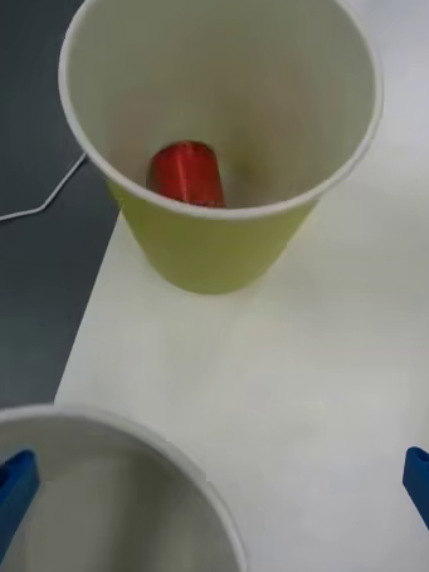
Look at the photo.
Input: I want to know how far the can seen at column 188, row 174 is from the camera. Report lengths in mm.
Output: About 473 millimetres.
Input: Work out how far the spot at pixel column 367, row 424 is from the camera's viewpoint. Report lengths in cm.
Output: About 49.0 centimetres.
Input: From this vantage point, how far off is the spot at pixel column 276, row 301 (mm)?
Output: About 530 millimetres.
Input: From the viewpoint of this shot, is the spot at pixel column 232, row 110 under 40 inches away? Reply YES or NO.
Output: YES.
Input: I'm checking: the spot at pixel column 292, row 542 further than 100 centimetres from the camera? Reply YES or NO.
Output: NO.
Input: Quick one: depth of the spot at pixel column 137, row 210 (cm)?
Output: About 31.9 centimetres.
